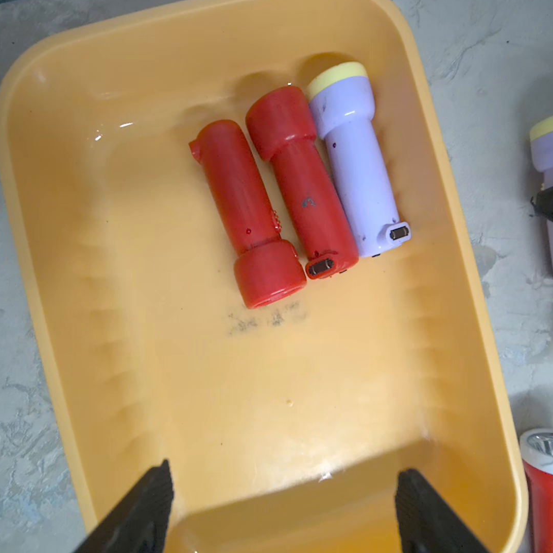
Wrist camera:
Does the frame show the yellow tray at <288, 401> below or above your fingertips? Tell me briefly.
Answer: The yellow tray at <288, 401> appears above the fingertips in the frame.
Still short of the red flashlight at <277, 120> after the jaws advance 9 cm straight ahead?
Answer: yes
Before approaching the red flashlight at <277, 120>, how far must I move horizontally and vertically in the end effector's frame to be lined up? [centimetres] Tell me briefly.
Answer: You'd move 0.7 cm left and 8.1 cm up.
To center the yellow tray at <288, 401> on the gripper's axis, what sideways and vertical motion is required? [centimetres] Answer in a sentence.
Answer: It's 0.1 cm left and 9.9 cm down in the gripper's frame.
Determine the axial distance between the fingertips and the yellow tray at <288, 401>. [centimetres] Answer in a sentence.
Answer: The yellow tray at <288, 401> lies ahead of the gripper tips, along the gripper axis, by 13.8 cm.
